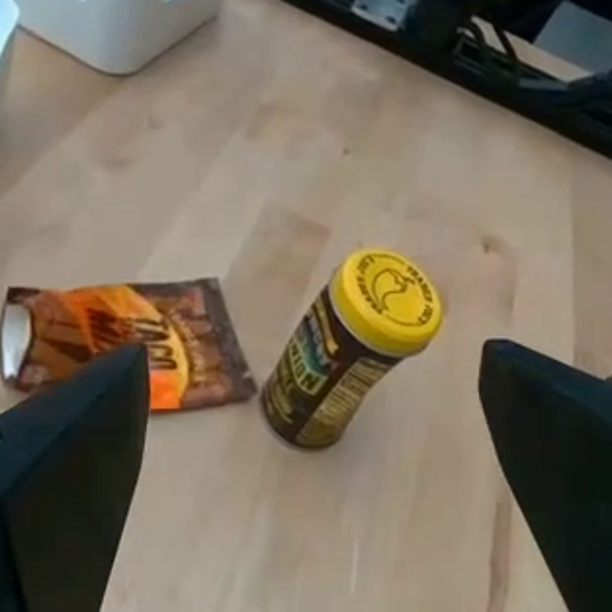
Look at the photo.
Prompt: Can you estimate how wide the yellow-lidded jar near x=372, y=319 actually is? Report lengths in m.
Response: roughly 0.043 m

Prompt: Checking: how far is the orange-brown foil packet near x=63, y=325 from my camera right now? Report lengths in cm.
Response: Its depth is about 29.8 cm.

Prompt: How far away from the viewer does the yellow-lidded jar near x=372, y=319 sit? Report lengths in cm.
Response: 25.2 cm.

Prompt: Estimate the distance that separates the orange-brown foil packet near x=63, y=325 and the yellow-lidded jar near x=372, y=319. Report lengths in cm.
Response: Just about 14.4 cm.

